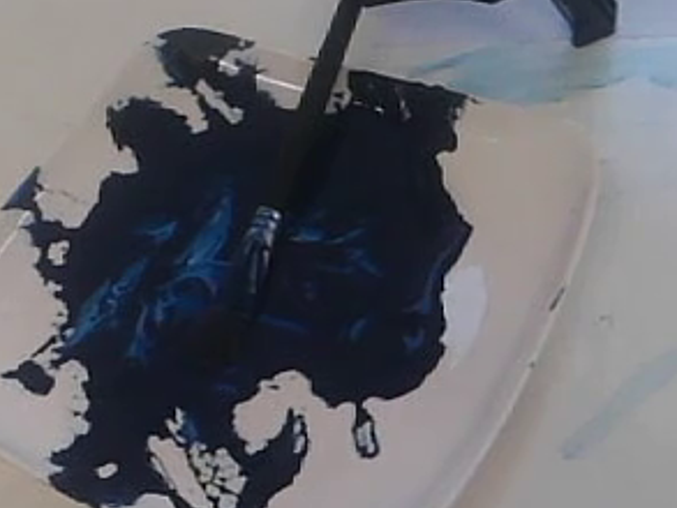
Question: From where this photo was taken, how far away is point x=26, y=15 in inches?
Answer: Around 24.0 inches.

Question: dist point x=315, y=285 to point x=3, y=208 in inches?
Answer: Around 5.6 inches.

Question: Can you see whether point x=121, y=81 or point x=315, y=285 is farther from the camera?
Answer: Point x=121, y=81.

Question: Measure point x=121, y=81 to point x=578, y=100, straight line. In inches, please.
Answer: Around 8.3 inches.

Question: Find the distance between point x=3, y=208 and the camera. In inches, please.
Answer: Around 19.3 inches.

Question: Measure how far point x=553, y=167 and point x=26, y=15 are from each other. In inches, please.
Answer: Around 11.7 inches.

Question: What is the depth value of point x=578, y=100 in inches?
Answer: Around 20.8 inches.

